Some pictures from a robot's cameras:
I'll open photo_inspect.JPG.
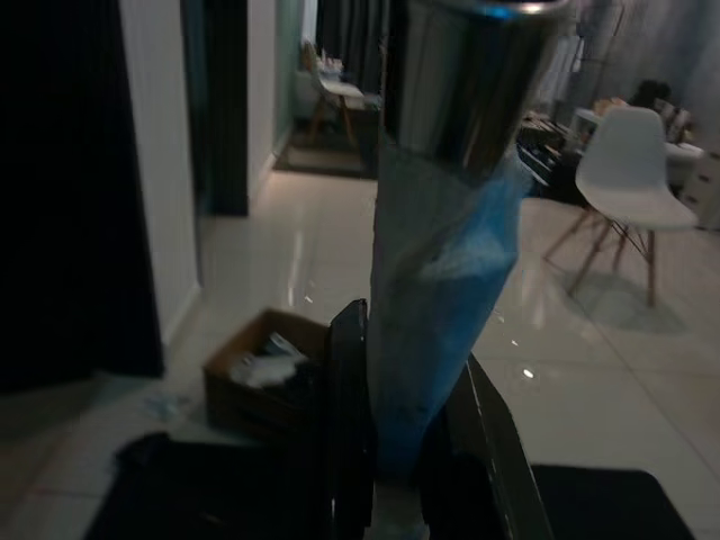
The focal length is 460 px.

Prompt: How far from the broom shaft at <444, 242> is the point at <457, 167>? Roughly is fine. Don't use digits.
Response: one inch

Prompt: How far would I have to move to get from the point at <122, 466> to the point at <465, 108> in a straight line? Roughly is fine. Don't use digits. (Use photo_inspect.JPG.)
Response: forty-one inches

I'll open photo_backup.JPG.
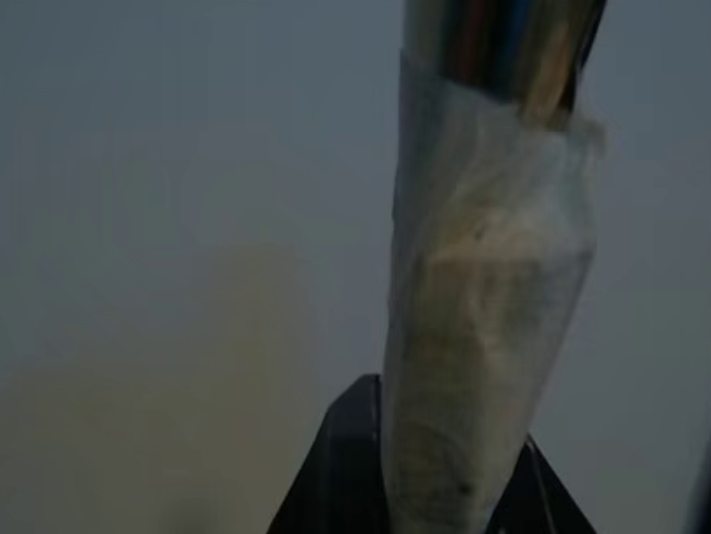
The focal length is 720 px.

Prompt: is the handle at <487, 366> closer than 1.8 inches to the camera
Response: no

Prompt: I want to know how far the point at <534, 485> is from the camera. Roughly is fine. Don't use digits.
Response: three inches

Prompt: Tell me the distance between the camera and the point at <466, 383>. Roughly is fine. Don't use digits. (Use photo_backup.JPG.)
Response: two inches

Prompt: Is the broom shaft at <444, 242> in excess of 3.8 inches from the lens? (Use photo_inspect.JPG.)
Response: yes

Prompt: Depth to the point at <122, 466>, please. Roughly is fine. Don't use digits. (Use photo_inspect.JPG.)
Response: thirty-seven inches

